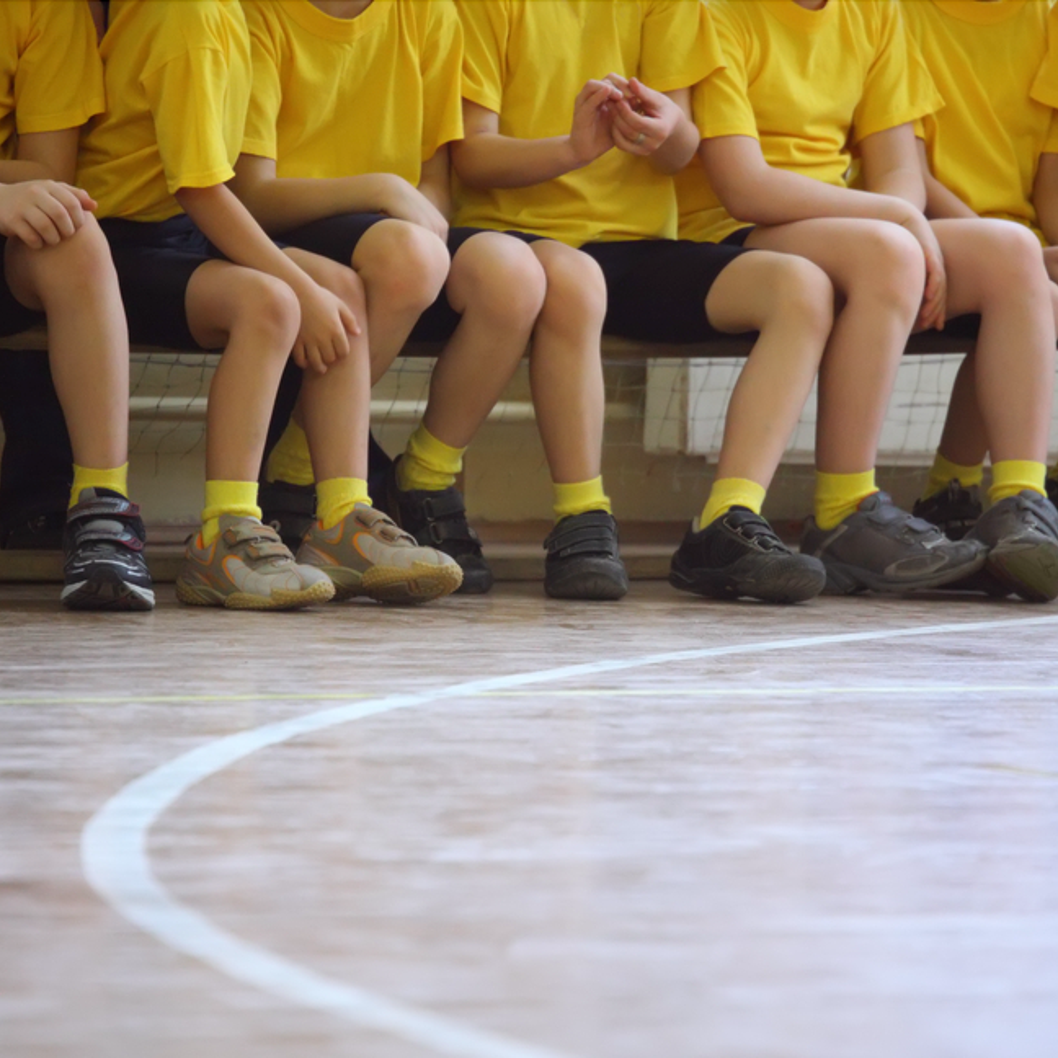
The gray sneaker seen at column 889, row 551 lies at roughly 3.16 m from the camera.
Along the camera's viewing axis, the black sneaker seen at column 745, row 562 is 3.07 m out.
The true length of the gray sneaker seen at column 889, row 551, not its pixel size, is 0.22 m.
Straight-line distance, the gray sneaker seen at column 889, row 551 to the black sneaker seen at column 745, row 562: 0.20 m.
